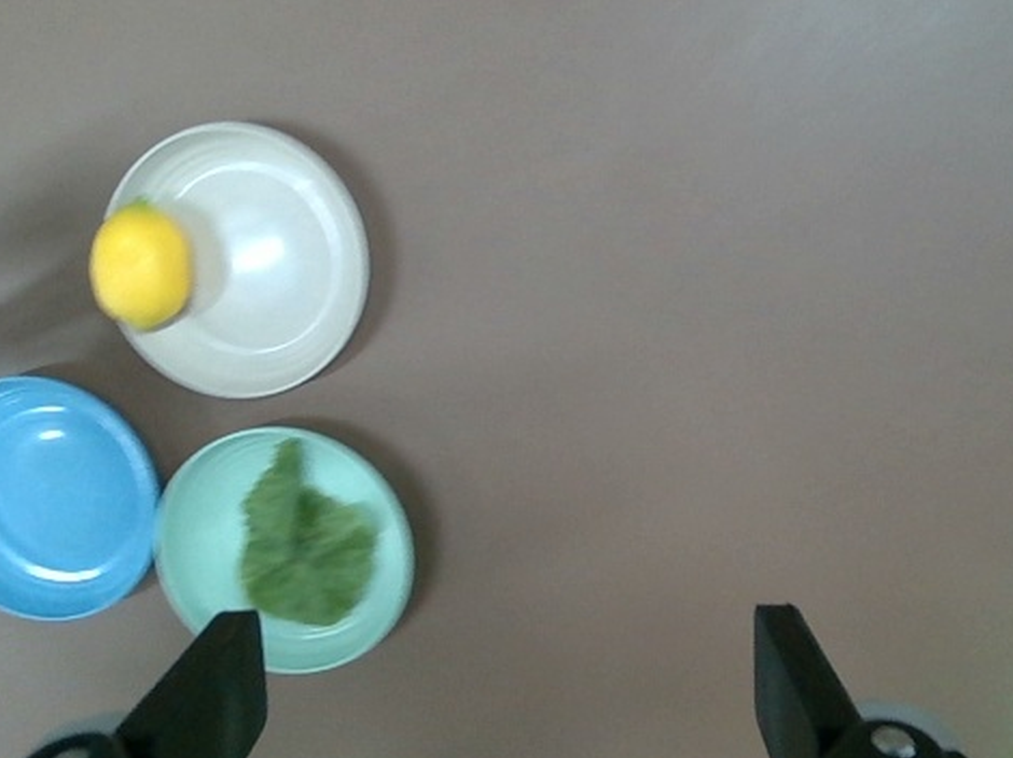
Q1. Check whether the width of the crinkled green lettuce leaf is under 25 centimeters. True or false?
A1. True.

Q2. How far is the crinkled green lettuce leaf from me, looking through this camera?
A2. 62.8 centimeters.

